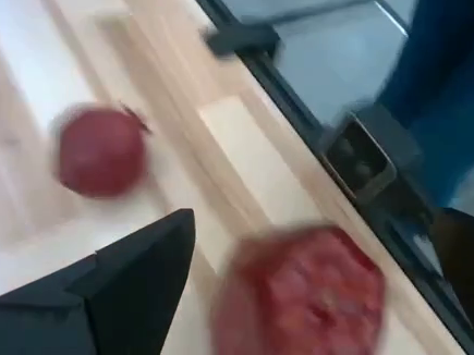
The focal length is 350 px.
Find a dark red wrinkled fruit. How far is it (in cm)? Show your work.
Position in the image: (101, 163)
Opposite edges: (100, 196), (104, 107)
Size in the image = sqrt((104 - 100)^2 + (196 - 107)^2) = 89 px
True size ≈ 4.4 cm
Depth = focal length * true size / size in the image = 350 * 4.4 / 89 = 17.3 cm
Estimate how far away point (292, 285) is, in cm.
11.7
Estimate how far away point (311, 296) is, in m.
0.116
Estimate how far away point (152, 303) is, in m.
0.078
